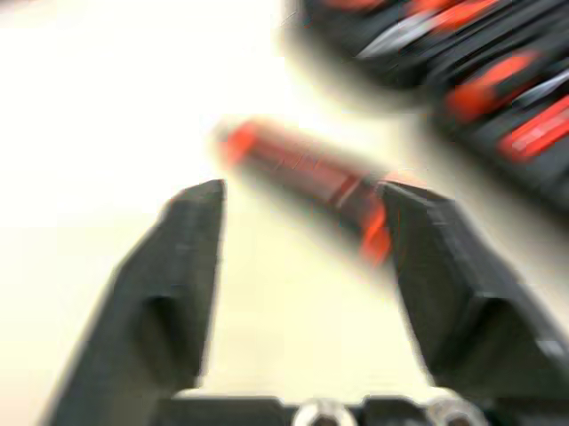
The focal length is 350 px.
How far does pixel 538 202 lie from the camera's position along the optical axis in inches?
6.83

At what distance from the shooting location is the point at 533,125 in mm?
188

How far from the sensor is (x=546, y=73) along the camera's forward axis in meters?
0.20

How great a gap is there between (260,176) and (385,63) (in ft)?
0.37

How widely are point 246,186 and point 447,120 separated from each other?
0.13 metres

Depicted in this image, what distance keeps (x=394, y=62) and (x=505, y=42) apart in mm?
71

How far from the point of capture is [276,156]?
0.708 feet

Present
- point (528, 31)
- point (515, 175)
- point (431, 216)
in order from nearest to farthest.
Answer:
point (431, 216)
point (515, 175)
point (528, 31)

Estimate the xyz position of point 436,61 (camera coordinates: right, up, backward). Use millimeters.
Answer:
(99, 99, -229)

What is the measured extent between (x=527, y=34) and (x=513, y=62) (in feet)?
0.11

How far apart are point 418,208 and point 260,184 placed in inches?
5.97

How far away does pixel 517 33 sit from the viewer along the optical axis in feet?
0.74

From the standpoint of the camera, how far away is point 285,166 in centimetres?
21.0

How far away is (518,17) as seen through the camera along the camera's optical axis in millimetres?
234

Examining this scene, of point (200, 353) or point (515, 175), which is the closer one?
point (200, 353)

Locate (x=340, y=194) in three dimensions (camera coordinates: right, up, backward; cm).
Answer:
(3.0, 0.9, -19.1)

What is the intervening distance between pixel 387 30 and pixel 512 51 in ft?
0.27

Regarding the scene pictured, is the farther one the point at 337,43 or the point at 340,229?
the point at 337,43

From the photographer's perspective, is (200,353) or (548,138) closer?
(200,353)

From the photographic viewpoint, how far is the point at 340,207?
0.19 m

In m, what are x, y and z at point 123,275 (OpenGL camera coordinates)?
(-0.029, -0.012, -0.063)

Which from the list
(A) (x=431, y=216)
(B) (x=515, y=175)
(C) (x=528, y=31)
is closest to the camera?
(A) (x=431, y=216)

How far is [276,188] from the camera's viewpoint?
0.21 meters
